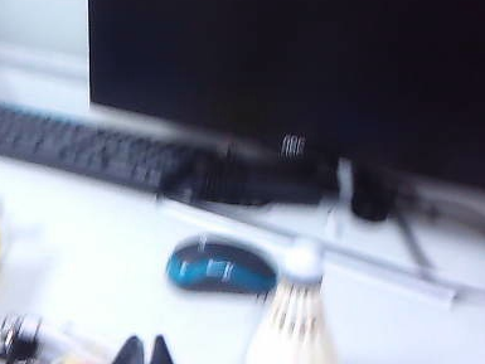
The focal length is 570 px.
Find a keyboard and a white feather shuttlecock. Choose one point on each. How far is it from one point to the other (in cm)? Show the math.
Keyboard: at (108, 154), depth: about 70.7 cm
White feather shuttlecock: at (290, 354), depth: about 35.0 cm
Difference in the image plane: about 19.7 cm
Depth difference = 70.7 - 35.0 = 35.7 cm
Total distance = sqrt(difference in the image plane^2 + depth difference^2) = sqrt(19.7^2 + 35.7^2) = 40.8 cm
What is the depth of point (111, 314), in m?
0.460
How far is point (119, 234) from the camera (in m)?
0.577
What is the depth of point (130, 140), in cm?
75.8
